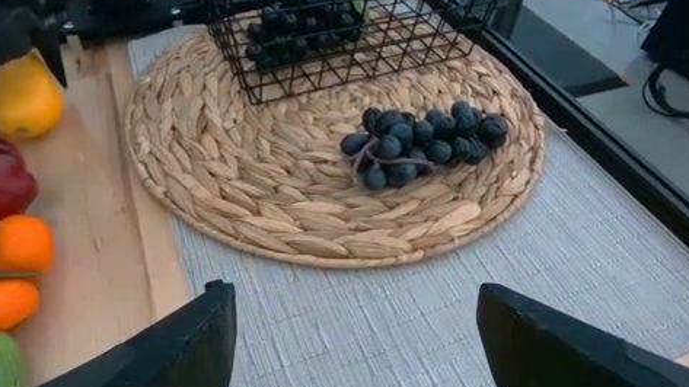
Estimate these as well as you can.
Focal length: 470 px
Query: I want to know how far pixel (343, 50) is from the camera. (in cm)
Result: approx. 49.2 cm
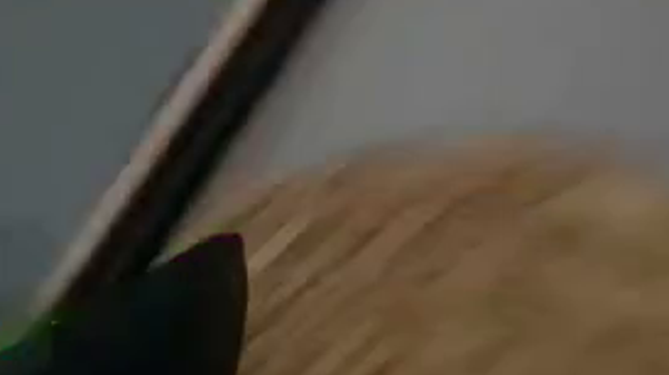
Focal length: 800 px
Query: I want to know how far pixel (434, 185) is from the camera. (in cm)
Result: approx. 33.2 cm
